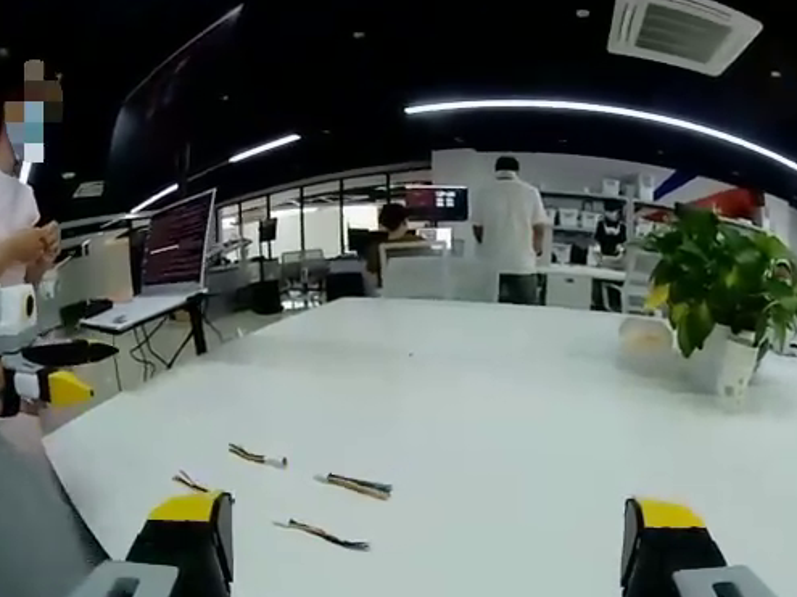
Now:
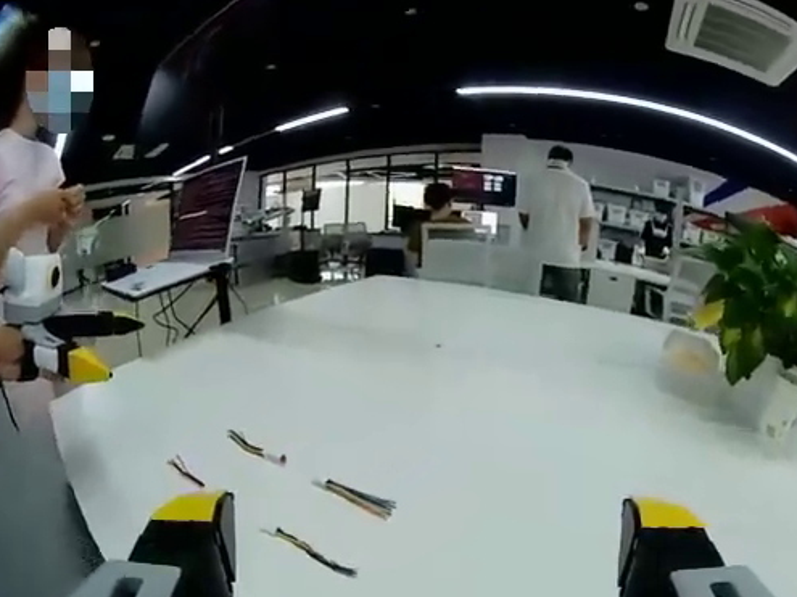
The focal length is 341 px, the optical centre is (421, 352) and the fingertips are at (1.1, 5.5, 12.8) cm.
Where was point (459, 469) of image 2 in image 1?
[444, 453]
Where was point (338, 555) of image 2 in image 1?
[350, 534]
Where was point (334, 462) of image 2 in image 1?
[330, 459]
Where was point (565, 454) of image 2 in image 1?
[539, 434]
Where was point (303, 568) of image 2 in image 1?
[318, 550]
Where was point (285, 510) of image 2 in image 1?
[292, 504]
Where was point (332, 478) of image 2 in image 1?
[333, 473]
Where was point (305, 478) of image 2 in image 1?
[307, 475]
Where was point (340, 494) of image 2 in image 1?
[342, 484]
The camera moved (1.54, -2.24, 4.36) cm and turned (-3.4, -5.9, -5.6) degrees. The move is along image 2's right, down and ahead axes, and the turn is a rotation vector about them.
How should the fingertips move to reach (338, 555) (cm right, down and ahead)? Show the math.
In image 1: (350, 534)
Lens distortion: too large to triangulate
Depth by eye ≈ 21.9 cm
Right of the camera ≈ -6.2 cm
Down from the camera ≈ 15.4 cm
Offset = (right, down, depth) − fingertips = (-6.2, 15.4, 21.9) − (1.1, 5.5, 12.8) = (-7.3, 9.9, 9.1) cm
If I closed now, would that point be between the fingertips? no
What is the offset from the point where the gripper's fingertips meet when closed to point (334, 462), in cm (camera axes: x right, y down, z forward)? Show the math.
In image 1: (330, 459)
Lens distortion: small
With the camera's turn undone = (330, 459) rotated by (3.4, 5.9, 5.6) degrees = (359, 428)
Shift in y = 428 − 462 = -34 px
Pixels from centre = 428 − 352 = 76 px
Depth = (focal length × move down − pixels from centre × move ahead) / shift = (341 × (-2.24) − 76 × 4.36) / (-34) = (-763.84 − 331.36) / (-34) = -1095.2 / (-34) = 32.2 cm
Right of the camera ≈ -8.7 cm
Down from the camera ≈ 11.1 cm
Offset = (right, down, depth) − fingertips = (-8.7, 11.1, 32.2) − (1.1, 5.5, 12.8) = (-9.8, 5.6, 19.4) cm
If I closed now, would that point be between the fingertips? no
